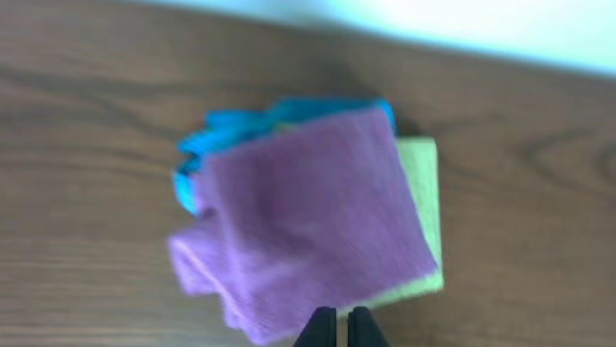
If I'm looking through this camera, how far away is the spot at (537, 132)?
38.9 cm

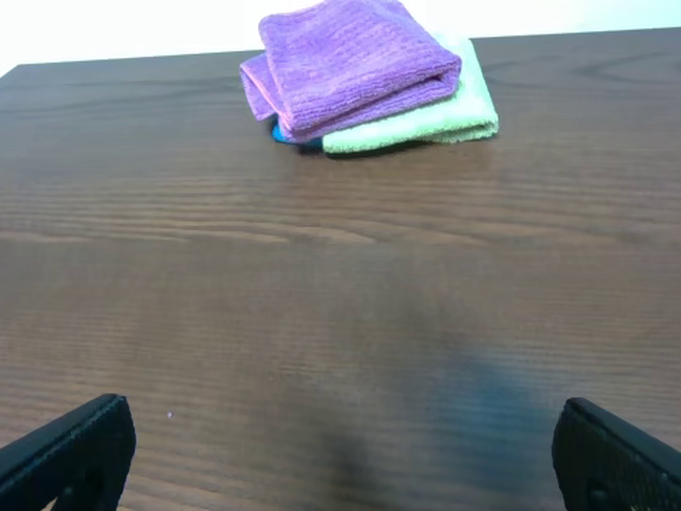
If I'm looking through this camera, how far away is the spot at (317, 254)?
31.9 cm

